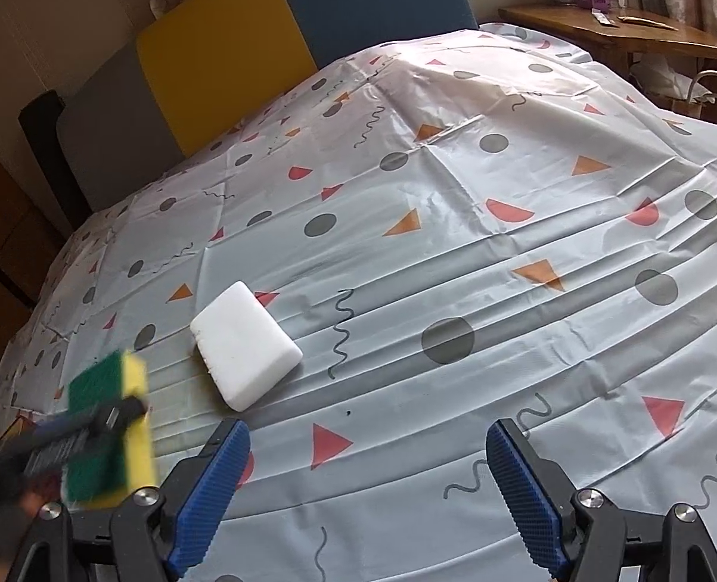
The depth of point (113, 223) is 59 cm.
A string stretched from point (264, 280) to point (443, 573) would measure 25 cm.
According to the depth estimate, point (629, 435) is 13 cm from the camera.
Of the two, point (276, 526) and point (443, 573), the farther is point (276, 526).
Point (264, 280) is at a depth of 30 cm.
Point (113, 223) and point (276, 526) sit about 66 cm from each other.
